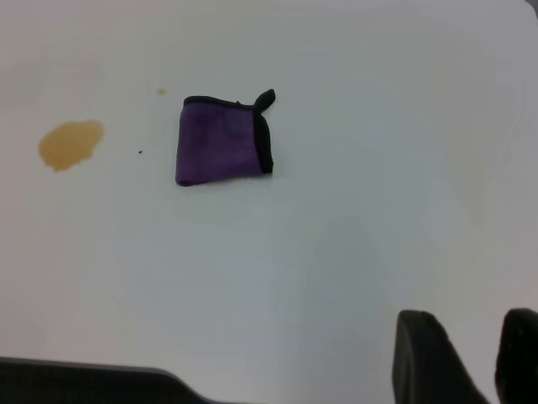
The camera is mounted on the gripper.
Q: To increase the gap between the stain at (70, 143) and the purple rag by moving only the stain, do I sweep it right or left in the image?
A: left
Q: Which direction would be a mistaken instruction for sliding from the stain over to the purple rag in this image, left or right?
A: left
